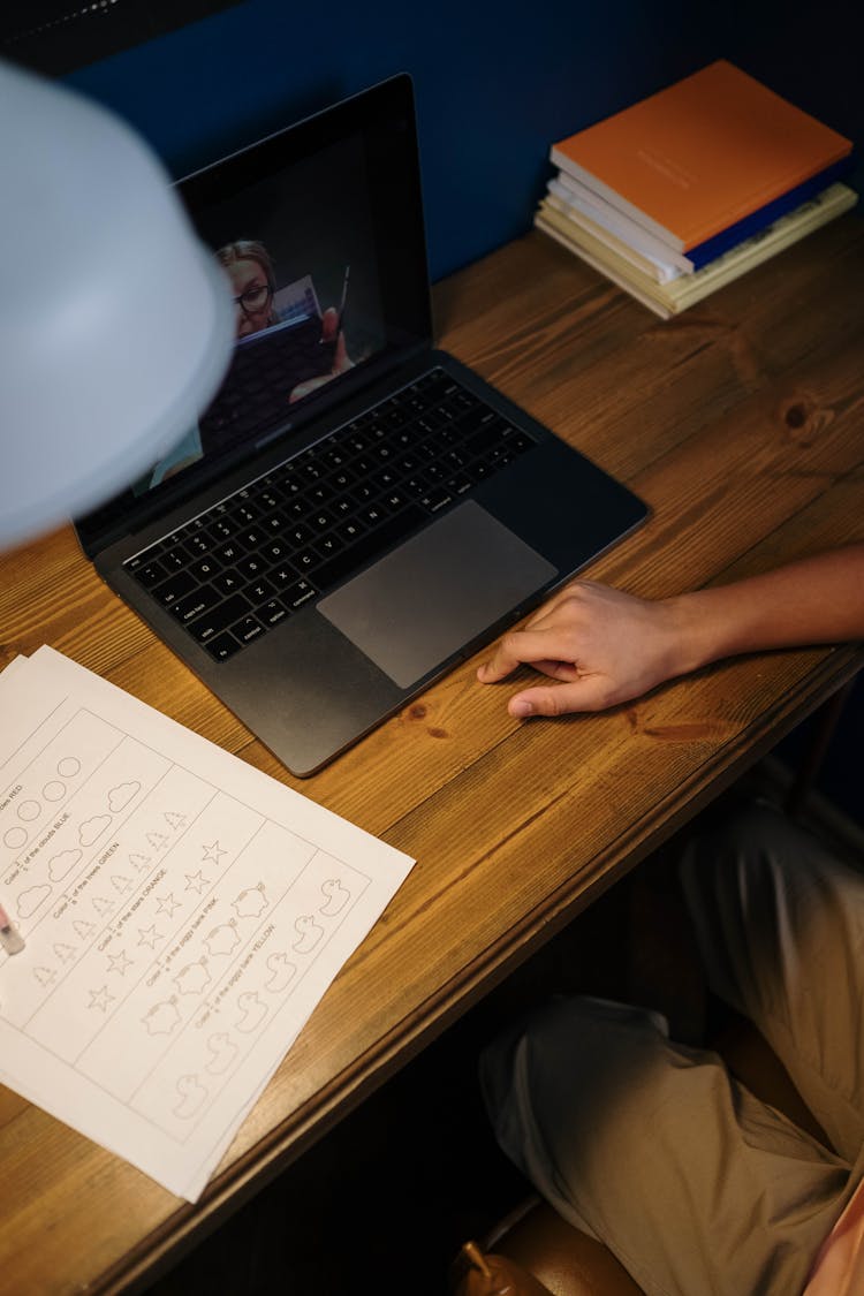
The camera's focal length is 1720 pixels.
The scene depth at the orange hardcover book at (699, 154) is 39.3 inches.
The distance from the blue book at (767, 214) to the laptop keyboard at (326, 514) is 12.8 inches.
Looking through the camera, the blue book at (767, 214) is about 39.1 inches away.
The range from the camera to the laptop screen at (298, 286) is 34.1 inches.
In camera coordinates, the laptop at (345, 459) has a depth of 35.7 inches.
The orange hardcover book at (699, 154) and the white book at (616, 221) are 2.5 inches apart.
